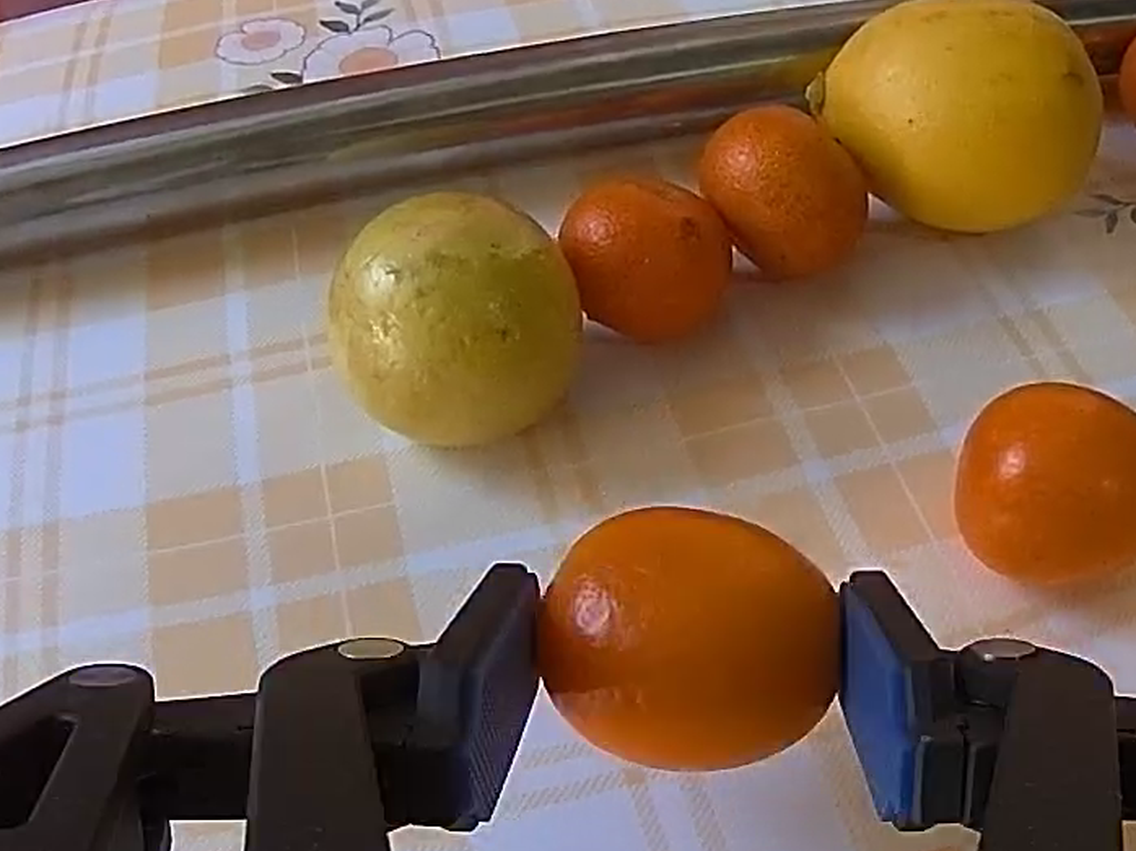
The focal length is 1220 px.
Query: Someone behind the camera is looking at the green-yellow citrus seen at x=456, y=318. Which way should they turn their head to see the orange mandarin seen at x=689, y=635, left or right?
Result: right
Query: Does the long metal pole seen at x=412, y=152 fail to be farther from the lens than the orange mandarin seen at x=689, y=635?
Result: no
Query: If someone who confuses left with right were asked to point at the object on the left here, which would they point at, the orange mandarin seen at x=689, y=635 or the large lemon seen at x=961, y=114?
Result: the large lemon
Query: To carry the green-yellow citrus seen at x=456, y=318 over to the large lemon seen at x=961, y=114, should the arm head toward the right side of the frame?
Result: yes
